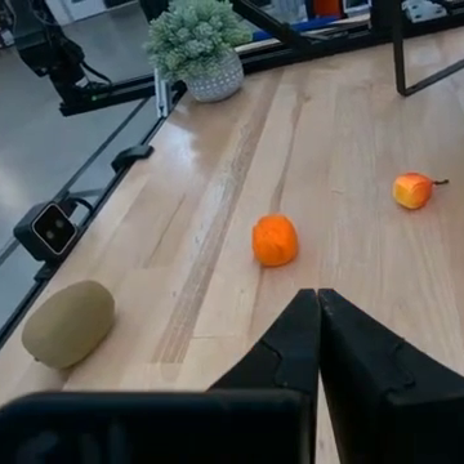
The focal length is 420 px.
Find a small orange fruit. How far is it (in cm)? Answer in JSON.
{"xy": [273, 231], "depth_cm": 33.2}
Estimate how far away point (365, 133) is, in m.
0.46
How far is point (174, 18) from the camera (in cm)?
58.3
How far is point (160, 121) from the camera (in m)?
0.68
